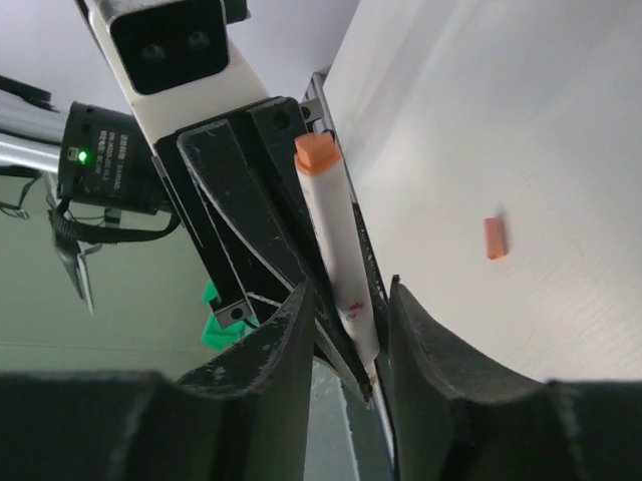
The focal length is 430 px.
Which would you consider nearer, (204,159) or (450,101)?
(204,159)

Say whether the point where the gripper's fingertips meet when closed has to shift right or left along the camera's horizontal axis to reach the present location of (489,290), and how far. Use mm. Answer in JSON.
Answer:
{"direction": "right", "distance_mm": 116}

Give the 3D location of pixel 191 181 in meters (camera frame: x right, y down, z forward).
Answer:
(-0.054, -0.025, 0.186)

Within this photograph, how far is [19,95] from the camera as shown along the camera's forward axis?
0.413 metres

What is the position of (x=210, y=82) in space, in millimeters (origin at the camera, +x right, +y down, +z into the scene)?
(-47, -68, 190)

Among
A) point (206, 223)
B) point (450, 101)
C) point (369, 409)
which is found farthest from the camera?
point (369, 409)

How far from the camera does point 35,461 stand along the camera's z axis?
0.032 meters

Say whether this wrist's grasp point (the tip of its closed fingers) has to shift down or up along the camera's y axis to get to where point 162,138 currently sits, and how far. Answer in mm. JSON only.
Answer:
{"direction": "up", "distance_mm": 58}

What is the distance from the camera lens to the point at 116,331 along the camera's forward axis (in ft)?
5.982

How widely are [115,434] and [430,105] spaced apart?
1.459 ft

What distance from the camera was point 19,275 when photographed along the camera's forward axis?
1.587 meters

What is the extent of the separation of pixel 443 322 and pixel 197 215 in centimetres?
24.5

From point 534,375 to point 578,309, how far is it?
0.054 meters

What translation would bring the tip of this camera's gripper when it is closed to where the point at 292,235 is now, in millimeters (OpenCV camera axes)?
(-22, -19, 26)

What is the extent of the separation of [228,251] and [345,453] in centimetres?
36.2

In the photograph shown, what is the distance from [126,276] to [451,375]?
6.096 ft

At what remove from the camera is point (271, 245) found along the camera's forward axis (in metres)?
0.171

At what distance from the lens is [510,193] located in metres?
0.313

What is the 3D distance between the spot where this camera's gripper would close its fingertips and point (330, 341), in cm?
2.3

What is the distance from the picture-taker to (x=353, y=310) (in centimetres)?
14.6

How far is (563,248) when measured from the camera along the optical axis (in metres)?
0.263

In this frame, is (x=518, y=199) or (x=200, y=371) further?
(x=518, y=199)

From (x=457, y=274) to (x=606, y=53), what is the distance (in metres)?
0.187

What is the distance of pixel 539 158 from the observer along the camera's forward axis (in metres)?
0.292

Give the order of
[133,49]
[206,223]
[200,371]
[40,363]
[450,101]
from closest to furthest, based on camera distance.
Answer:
1. [200,371]
2. [133,49]
3. [206,223]
4. [450,101]
5. [40,363]

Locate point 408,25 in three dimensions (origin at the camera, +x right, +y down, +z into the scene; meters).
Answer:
(0.104, -0.254, 0.502)

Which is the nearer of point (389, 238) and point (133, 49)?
point (133, 49)
